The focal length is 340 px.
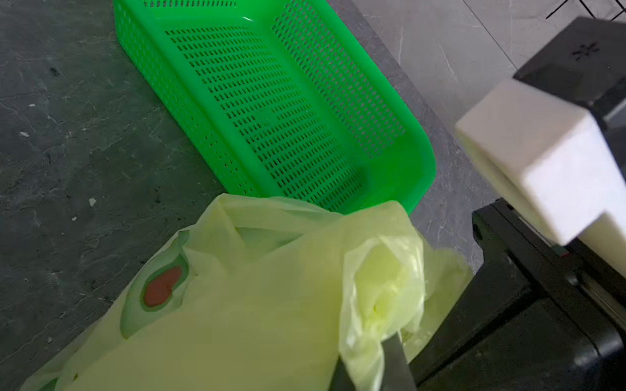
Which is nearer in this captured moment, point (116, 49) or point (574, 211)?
point (574, 211)

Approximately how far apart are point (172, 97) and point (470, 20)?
61.3 cm

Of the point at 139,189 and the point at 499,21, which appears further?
the point at 499,21

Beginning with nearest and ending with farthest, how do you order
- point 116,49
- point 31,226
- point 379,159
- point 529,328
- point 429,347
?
point 529,328, point 429,347, point 31,226, point 116,49, point 379,159

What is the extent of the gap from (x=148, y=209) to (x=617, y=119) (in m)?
0.328

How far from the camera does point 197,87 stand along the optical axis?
274mm

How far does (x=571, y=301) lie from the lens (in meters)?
0.101

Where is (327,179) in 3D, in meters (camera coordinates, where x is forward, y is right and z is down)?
(0.441, 0.022, -0.021)

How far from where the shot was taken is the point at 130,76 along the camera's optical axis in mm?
362

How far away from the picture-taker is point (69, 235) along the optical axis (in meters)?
0.284

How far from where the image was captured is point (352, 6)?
73.4cm

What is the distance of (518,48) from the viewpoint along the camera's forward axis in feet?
1.962

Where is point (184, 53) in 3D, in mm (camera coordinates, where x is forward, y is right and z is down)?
(406, -145, -157)

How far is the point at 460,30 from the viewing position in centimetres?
65.6

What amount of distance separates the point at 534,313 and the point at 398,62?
0.768m

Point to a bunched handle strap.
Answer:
(387,280)

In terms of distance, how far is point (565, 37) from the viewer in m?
0.069

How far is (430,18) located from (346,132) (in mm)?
406
